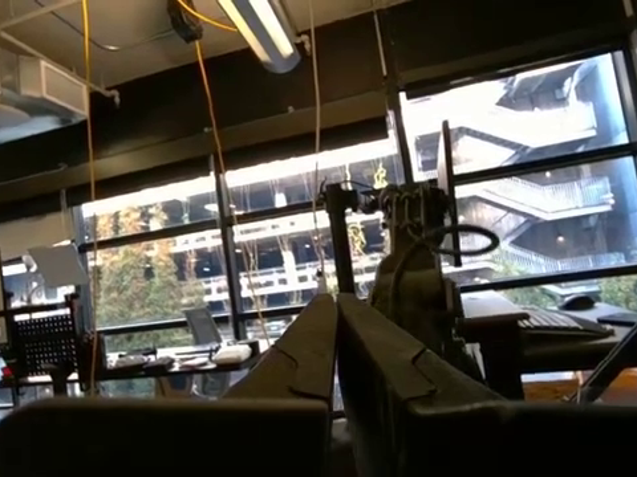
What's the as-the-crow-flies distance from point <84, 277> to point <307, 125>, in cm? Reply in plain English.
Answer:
The vector from point <84, 277> to point <307, 125> has a length of 207.5 cm.
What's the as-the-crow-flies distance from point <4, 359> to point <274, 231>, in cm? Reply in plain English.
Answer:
The vector from point <4, 359> to point <274, 231> has a length of 187.6 cm.
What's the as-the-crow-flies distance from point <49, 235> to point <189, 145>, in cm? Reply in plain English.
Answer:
The vector from point <49, 235> to point <189, 145> has a length of 145.0 cm.
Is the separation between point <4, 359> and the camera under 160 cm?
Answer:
no
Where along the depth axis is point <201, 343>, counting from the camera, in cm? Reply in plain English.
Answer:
Seen from the camera, point <201, 343> lies at a depth of 311.7 cm.
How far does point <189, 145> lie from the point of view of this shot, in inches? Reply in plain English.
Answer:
The camera is separated from point <189, 145> by 126.5 in.
